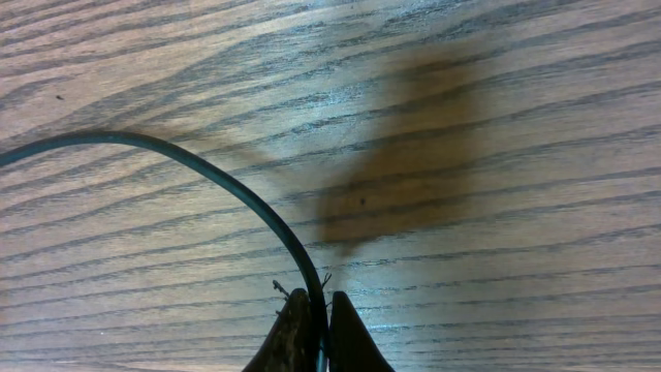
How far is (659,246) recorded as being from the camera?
96 mm

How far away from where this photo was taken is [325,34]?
0.304ft

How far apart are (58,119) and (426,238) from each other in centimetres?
13.1

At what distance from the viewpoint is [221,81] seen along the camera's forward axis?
10.2 cm

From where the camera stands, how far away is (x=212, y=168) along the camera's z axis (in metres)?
0.11

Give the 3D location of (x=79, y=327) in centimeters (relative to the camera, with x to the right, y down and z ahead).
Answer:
(-10.9, 6.3, 14.6)

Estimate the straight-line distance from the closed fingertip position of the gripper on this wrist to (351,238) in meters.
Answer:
0.03

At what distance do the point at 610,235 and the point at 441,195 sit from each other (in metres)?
0.05

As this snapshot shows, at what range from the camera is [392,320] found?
0.388 feet

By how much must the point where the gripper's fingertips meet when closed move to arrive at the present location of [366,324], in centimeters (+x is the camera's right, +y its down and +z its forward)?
(1.4, 1.6, 2.6)

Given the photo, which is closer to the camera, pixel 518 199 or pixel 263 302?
pixel 518 199

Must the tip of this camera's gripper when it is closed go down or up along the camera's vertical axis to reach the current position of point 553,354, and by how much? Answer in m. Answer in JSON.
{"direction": "down", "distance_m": 0.023}

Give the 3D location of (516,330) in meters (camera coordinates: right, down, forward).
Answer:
(0.064, 0.049, 0.111)

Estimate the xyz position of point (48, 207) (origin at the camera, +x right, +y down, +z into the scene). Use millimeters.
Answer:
(-108, 9, 128)

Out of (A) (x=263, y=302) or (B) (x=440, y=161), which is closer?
(B) (x=440, y=161)

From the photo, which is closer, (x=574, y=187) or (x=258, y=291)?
(x=574, y=187)

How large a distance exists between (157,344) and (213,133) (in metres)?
0.10

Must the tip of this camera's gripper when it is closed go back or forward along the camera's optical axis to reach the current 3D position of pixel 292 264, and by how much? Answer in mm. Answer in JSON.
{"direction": "forward", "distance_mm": 23}

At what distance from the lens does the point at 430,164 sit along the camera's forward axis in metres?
0.10

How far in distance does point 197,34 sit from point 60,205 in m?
0.09

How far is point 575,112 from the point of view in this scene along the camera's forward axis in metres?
0.09

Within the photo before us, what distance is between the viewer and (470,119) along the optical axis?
93 millimetres

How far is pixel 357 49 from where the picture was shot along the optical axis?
0.09 meters

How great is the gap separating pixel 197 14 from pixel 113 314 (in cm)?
12.5
